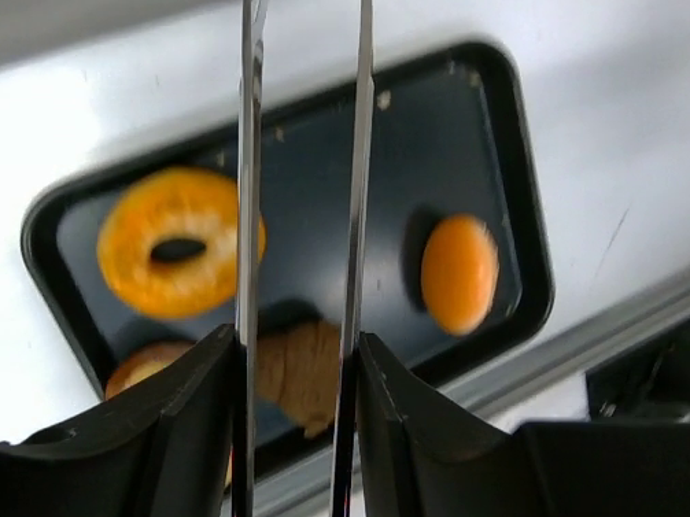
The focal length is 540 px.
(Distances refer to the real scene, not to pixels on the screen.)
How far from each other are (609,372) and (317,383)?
0.319 metres

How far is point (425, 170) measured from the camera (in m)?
0.398

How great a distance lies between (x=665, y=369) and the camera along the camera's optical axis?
1.730 ft

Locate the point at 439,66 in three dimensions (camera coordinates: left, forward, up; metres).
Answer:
(-0.065, 0.381, 0.133)

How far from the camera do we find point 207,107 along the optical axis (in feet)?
1.077

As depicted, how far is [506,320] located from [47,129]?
1.200 feet

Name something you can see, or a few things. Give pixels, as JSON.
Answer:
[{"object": "orange ring-shaped doughnut", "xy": [132, 239]}]

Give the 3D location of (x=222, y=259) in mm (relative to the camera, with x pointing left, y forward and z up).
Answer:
(73, 317, -1)

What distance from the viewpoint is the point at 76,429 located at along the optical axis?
0.247 ft

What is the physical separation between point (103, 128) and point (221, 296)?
119 mm

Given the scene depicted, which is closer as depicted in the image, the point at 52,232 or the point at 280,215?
the point at 52,232

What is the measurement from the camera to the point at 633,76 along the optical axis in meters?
0.457

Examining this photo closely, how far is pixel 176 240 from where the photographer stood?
32.0cm

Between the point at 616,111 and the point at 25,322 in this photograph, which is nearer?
the point at 25,322

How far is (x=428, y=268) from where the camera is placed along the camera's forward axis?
400 mm

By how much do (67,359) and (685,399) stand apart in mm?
524

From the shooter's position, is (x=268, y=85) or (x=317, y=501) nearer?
(x=268, y=85)

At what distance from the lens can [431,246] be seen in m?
0.399
